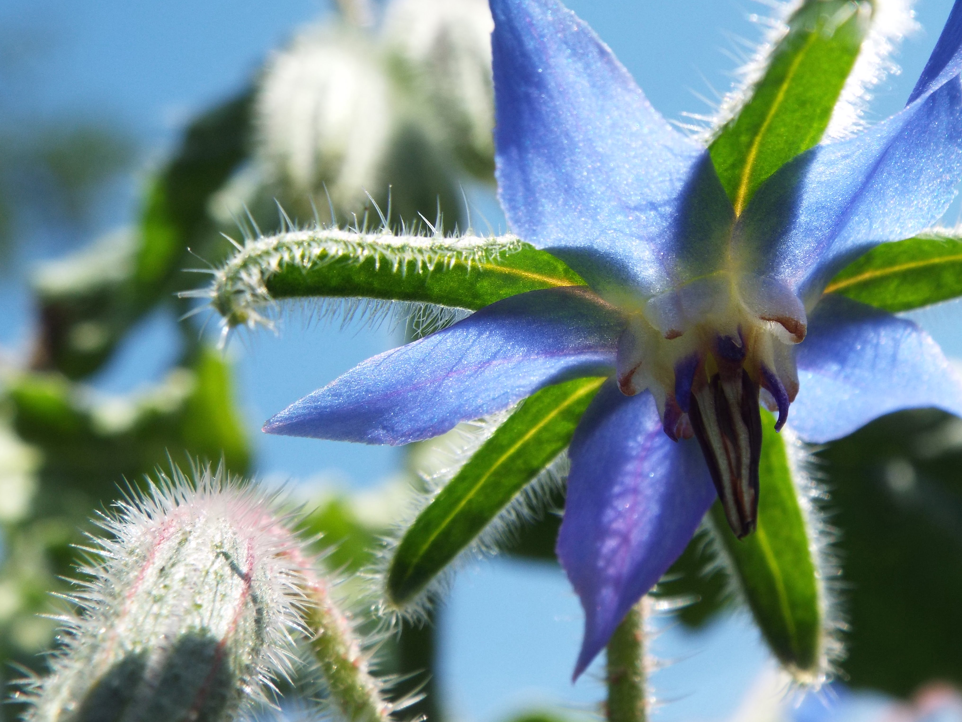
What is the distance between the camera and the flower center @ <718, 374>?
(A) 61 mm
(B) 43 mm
(A) 61 mm

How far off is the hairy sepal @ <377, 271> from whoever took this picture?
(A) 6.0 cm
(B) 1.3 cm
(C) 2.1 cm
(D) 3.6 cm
(A) 6.0 cm

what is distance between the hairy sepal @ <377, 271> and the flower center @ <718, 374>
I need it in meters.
0.012 m

